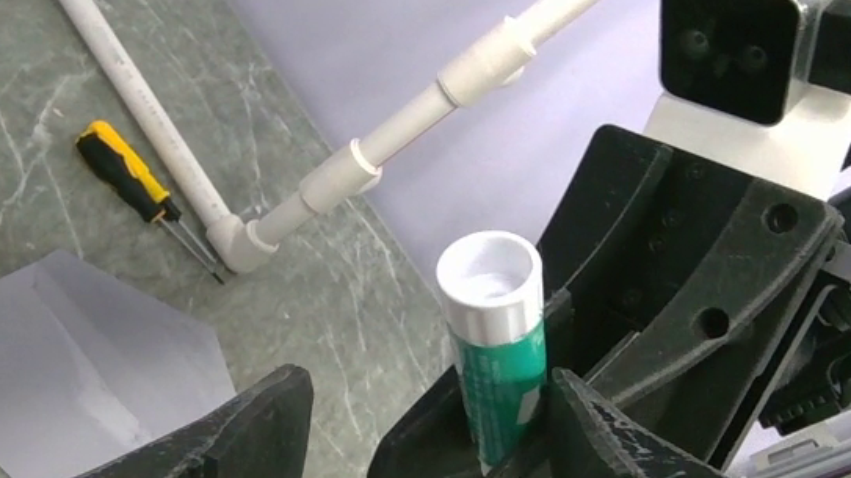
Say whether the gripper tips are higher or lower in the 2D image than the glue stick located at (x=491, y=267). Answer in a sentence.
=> In the 2D image, the gripper tips appear lower than the glue stick located at (x=491, y=267).
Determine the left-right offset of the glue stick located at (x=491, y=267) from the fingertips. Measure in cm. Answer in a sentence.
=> To be in line with the glue stick located at (x=491, y=267), the fingertips should slide 1.3 centimetres to the right.
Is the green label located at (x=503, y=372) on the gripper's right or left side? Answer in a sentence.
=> To reach the green label located at (x=503, y=372), the hand has to go right.
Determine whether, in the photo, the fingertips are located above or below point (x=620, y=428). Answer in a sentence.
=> The fingertips appear above point (x=620, y=428) in the photo.
